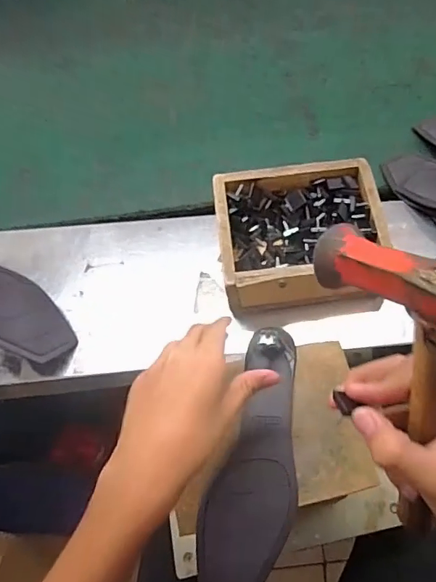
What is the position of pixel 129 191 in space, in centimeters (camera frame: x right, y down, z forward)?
(-10.7, -12.3, 67.0)

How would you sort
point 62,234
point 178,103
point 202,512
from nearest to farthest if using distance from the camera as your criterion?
1. point 202,512
2. point 62,234
3. point 178,103

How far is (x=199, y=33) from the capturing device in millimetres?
806

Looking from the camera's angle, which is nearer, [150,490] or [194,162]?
[150,490]

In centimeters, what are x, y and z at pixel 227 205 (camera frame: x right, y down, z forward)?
(1.8, -9.0, 54.0)

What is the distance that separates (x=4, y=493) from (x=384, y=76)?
1097 mm

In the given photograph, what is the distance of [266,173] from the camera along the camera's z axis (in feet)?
1.797

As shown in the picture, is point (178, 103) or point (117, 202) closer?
point (117, 202)

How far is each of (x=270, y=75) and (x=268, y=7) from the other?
0.166m

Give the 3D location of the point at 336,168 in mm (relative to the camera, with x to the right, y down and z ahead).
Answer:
(142, -135, 538)

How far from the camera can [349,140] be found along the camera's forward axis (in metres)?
0.658

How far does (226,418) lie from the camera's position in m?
0.338

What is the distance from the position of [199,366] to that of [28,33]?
76.0cm

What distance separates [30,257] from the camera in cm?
59.0

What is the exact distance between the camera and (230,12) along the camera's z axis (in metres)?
0.823

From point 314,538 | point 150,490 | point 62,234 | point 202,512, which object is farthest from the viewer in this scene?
point 62,234

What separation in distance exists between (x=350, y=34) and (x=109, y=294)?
547mm

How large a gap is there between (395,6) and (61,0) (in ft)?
1.799

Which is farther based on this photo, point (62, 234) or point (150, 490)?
point (62, 234)

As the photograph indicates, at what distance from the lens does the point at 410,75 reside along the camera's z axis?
69.5cm

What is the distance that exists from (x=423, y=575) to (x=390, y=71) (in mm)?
693

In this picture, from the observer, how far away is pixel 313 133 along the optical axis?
67.3cm

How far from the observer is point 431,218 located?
1.818 feet
